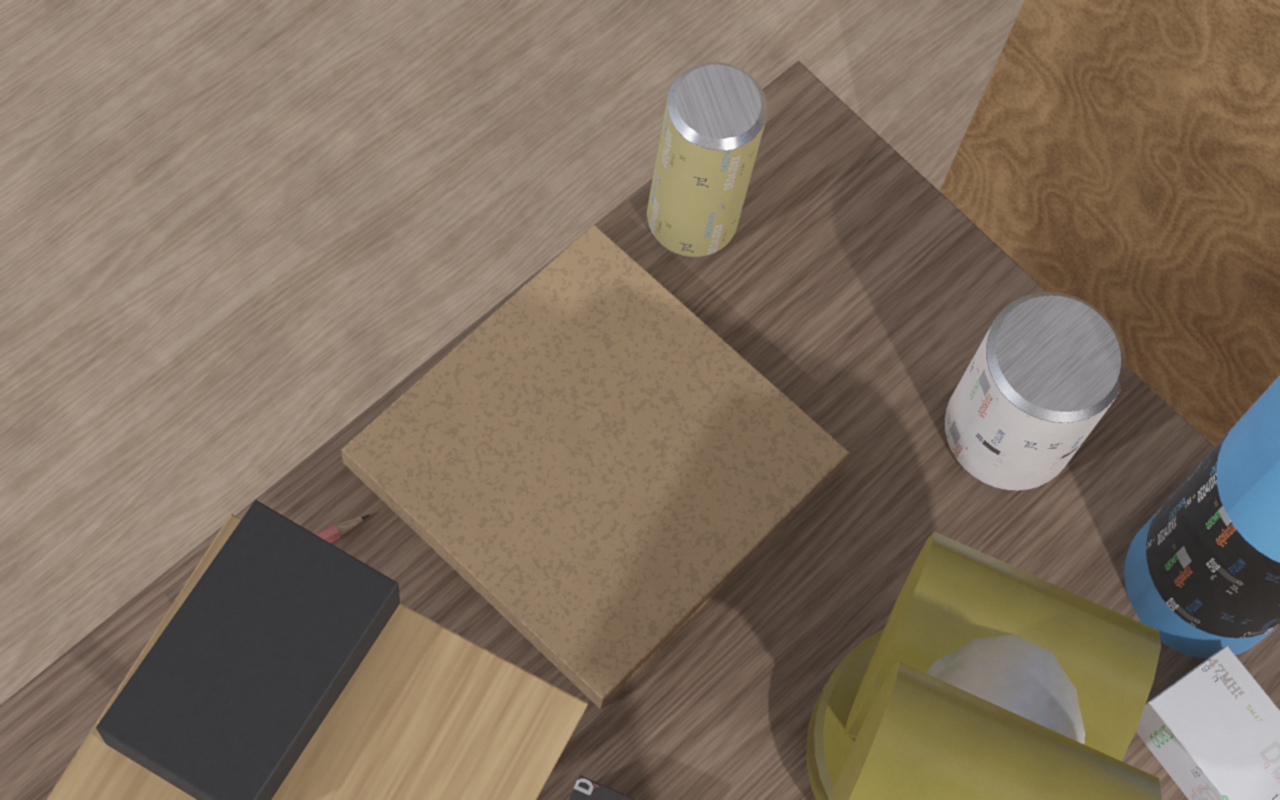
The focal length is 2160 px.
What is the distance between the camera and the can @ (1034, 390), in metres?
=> 1.108m.
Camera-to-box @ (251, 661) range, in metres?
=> 0.861m.
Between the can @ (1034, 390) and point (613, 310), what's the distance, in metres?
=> 0.242m.
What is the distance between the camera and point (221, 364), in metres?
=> 2.013m.
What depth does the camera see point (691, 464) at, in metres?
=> 1.172m.
